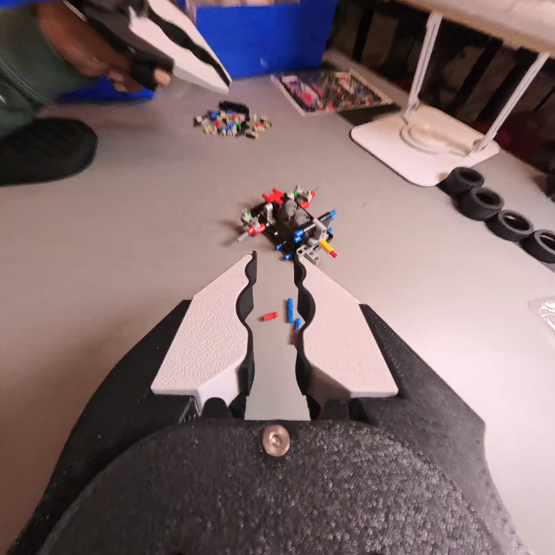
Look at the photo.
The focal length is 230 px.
Question: Is the point at (504, 157) farther from the camera than the point at (127, 81), or is it the other way around?
Answer: point at (504, 157)

Question: Checking: how far is the point at (241, 385) from my camera right now? In inches, please. A rough figure will do. Number only.
Answer: 3

Question: Am I right that the point at (9, 434) is closer to the camera than the point at (181, 550), or not? Reply YES or NO.
Answer: NO.

Question: Quick one: depth of the point at (47, 212)? In inches, please. A rough figure will do. Number only.
Answer: 11

Question: Please verify whether the lens is less than 5.4 inches from the point at (195, 365). Reply YES or NO.
Answer: YES.

Question: What's the length of the vector from the point at (504, 157) to the point at (47, 212)? In inches, please. A rough figure will do. Number only.
Answer: 26

